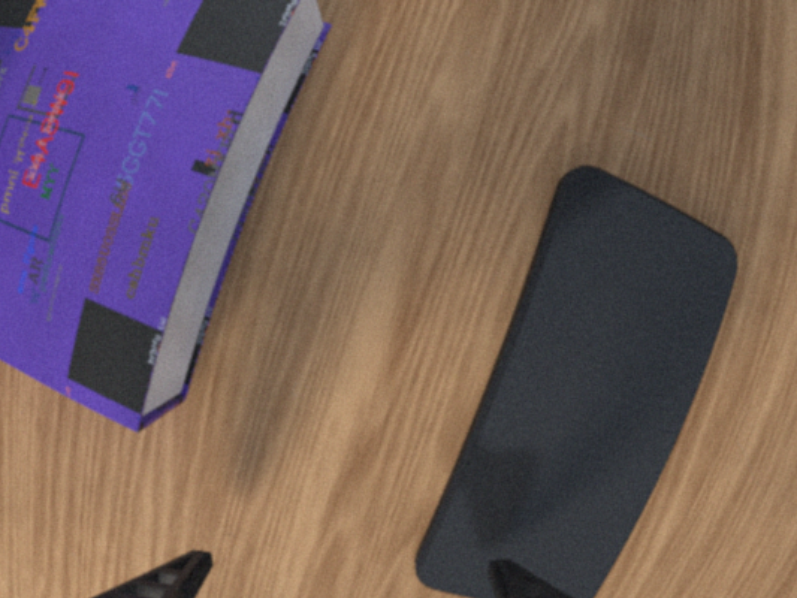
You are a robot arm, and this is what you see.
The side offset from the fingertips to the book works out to 6.3 centimeters left.
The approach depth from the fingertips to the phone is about 0.7 centimeters.
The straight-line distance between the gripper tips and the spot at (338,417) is 4.7 centimeters.
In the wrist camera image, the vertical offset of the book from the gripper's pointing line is 11.5 centimeters up.
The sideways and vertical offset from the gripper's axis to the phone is 7.0 centimeters right and 5.4 centimeters up.
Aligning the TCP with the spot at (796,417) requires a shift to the right.
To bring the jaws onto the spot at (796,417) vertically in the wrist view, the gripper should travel 3.9 centimeters up.
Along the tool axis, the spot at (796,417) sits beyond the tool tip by 1.4 centimeters.
